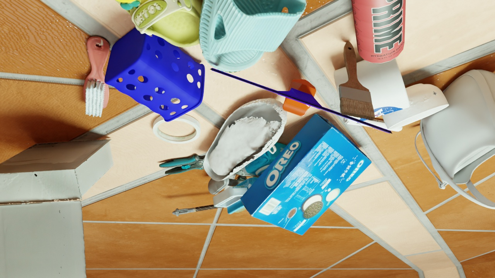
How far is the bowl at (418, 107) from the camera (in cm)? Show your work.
Edges: (382, 118), (441, 90)
Real size ≈ 11.3 cm
Size in the image = √((441 − 382)² + (118 − 90)²) = 65 px
Focal length ≈ 350 px
Distance = focal length × real size / size in the image = 350 × 11.3 / 65 = 60.8 cm
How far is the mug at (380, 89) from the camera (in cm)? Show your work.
Edges: (337, 88), (399, 69)
Real size ≈ 10.5 cm
Size in the image = √((399 − 337)² + (88 − 69)²) = 65 px
Distance = focal length × real size / size in the image = 350 × 10.5 / 65 = 56.5 cm
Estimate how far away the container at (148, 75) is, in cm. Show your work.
Edges: (112, 46), (201, 102)
Real size ≈ 15.3 cm
Size in the image = √((201 − 112)² + (102 − 46)²) = 105 px
Distance = focal length × real size / size in the image = 350 × 15.3 / 105 = 51.0 cm
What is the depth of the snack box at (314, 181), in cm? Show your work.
Edges: (344, 135), (266, 222)
Real size ≈ 24.8 cm
Size in the image = √((344 − 266)² + (222 − 135)²) = 117 px
Distance = focal length × real size / size in the image = 350 × 24.8 / 117 = 74.2 cm
